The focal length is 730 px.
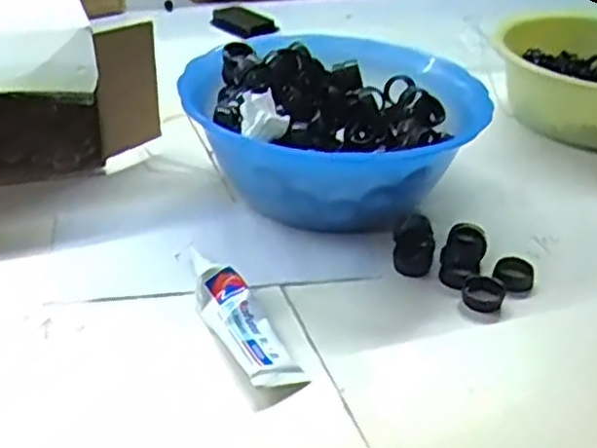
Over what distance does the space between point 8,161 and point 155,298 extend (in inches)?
9.67

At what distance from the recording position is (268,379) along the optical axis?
42.7 cm

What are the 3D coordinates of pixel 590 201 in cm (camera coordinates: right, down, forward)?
(27.4, -2.1, 69.1)

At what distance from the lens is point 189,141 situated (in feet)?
2.187

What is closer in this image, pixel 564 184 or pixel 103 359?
pixel 103 359

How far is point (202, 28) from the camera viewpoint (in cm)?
99.8

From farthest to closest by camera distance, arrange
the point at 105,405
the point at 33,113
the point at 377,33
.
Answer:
the point at 377,33 > the point at 33,113 > the point at 105,405

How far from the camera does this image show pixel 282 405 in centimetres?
42.3

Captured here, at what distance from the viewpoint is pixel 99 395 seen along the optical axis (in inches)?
17.10

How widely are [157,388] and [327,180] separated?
0.184m

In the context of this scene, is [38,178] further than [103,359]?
Yes

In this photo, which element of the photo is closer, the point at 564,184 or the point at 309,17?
the point at 564,184

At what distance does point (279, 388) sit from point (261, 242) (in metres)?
0.148

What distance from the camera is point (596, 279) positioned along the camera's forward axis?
80.7cm

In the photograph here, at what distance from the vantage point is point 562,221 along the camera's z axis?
77.4cm

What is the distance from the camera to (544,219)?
79.6cm

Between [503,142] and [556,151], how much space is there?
0.248ft

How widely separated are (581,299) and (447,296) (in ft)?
1.325

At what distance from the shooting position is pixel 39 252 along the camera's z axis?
21.22 inches

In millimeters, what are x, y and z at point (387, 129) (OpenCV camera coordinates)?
(79, -85, 653)

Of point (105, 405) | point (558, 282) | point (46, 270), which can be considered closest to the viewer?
point (105, 405)

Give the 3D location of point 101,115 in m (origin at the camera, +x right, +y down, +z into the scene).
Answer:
(-0.170, -0.094, 0.632)

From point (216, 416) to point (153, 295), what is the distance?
109mm
